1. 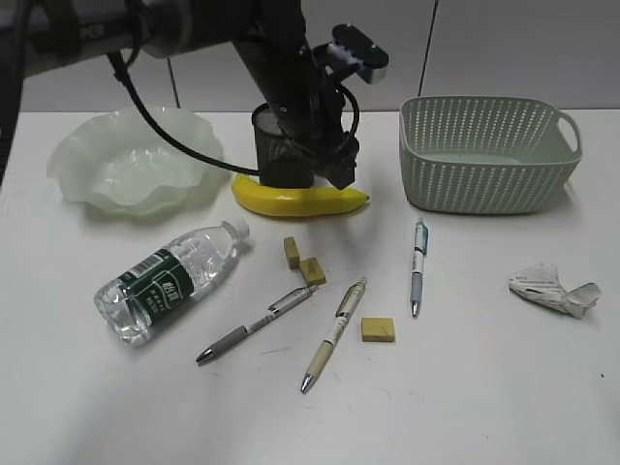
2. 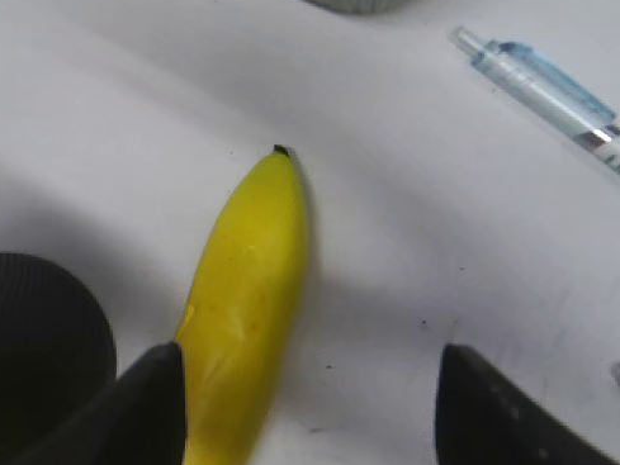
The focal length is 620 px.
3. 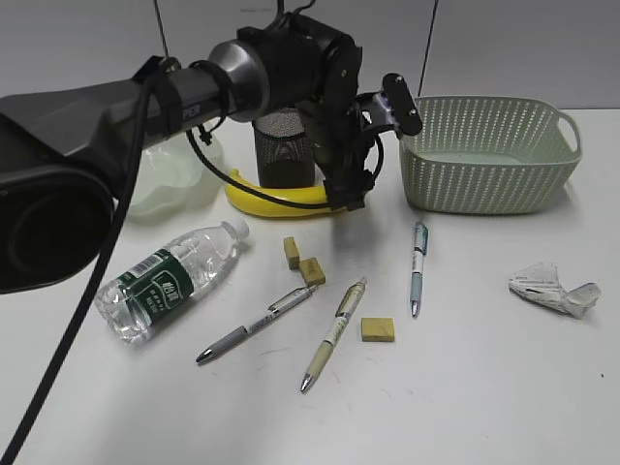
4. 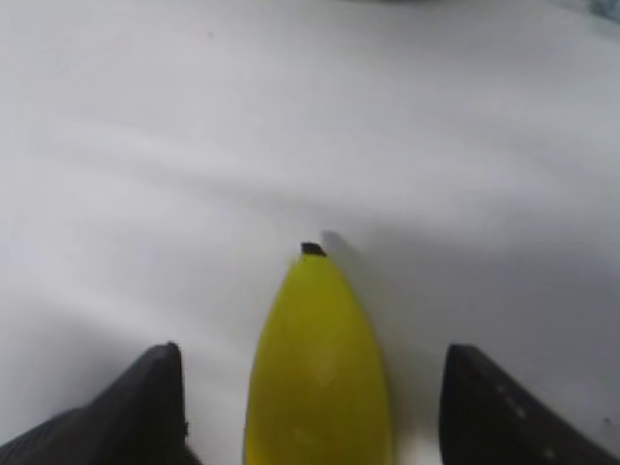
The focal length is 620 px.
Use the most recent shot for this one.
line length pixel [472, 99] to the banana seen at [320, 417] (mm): 80
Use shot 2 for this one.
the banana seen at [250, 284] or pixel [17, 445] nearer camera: pixel [17, 445]
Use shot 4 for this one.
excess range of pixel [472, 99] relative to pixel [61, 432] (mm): 60
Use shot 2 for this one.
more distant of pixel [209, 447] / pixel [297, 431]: pixel [297, 431]
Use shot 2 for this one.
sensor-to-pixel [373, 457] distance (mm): 208
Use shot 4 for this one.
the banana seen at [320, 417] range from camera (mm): 132
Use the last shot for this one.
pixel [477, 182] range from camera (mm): 147
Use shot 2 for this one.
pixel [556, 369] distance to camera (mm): 206
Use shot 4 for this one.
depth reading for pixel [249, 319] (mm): 168
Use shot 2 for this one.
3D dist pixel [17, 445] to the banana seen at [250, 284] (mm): 74
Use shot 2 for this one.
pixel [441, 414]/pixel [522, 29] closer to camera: pixel [441, 414]
